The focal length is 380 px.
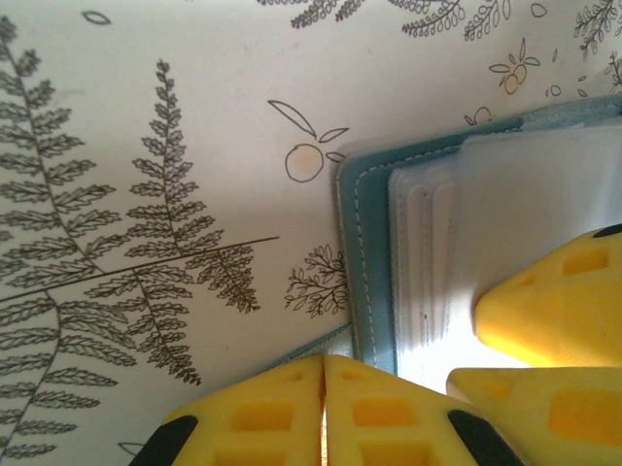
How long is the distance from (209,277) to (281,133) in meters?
0.031

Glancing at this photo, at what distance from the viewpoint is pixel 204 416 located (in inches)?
2.48

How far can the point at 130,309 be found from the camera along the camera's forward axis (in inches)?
2.70

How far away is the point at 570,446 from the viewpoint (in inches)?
2.14

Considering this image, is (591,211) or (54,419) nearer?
(54,419)

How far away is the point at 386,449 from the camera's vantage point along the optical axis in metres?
0.058

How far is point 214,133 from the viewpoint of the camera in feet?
0.219

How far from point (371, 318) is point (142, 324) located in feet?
0.167

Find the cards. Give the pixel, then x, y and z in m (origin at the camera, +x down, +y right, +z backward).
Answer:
(418, 262), at (0.007, 0.025, -0.089)

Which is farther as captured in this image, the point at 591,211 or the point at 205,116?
the point at 591,211

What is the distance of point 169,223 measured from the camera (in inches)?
2.66

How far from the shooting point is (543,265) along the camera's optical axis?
100 millimetres

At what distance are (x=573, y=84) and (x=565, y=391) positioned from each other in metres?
0.094

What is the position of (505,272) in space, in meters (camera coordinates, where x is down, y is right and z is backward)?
(0.011, 0.054, -0.106)

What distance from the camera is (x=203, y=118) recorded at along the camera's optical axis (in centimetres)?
6.5

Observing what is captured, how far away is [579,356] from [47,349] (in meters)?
0.110

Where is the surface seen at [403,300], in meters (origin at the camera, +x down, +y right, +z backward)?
(0.016, 0.022, -0.092)

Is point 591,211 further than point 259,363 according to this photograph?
Yes
